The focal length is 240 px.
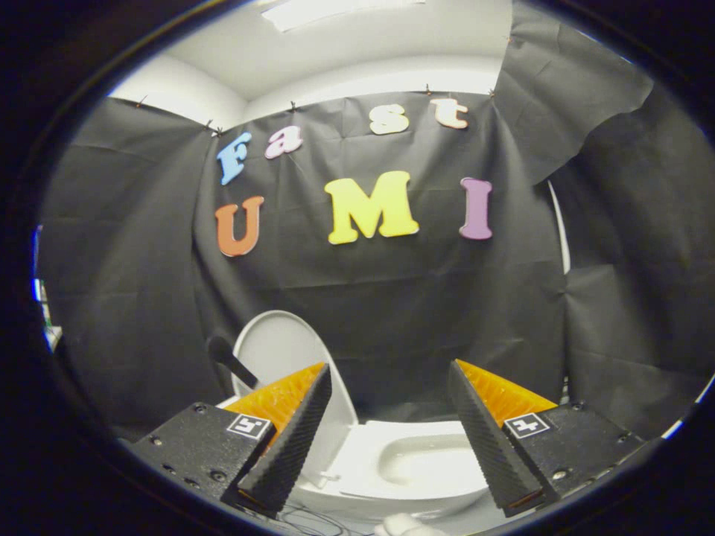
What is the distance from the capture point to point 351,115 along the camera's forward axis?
1041 mm

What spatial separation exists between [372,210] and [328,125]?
642mm

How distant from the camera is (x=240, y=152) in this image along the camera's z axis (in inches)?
44.23

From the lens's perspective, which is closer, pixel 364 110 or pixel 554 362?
pixel 554 362

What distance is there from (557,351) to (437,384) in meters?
0.605

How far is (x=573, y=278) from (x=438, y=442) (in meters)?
0.877

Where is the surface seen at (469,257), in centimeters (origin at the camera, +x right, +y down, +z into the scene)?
(47.2, -5.1, 94.0)

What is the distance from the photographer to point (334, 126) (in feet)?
3.459

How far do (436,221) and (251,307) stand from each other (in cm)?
97.4

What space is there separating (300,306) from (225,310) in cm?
44.6

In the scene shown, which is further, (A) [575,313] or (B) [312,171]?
(B) [312,171]

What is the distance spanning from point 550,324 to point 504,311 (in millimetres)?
239

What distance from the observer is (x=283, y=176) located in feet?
3.535

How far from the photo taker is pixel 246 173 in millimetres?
1115

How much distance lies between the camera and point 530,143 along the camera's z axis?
69.4 cm

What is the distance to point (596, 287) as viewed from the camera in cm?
53.7

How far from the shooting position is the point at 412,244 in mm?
977

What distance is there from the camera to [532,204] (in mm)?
819

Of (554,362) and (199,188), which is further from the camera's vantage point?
(199,188)

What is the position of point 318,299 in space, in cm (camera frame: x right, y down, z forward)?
(-17.5, 15.8, 104.5)

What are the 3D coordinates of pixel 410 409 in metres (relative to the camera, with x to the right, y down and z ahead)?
(0.240, 0.831, 0.996)
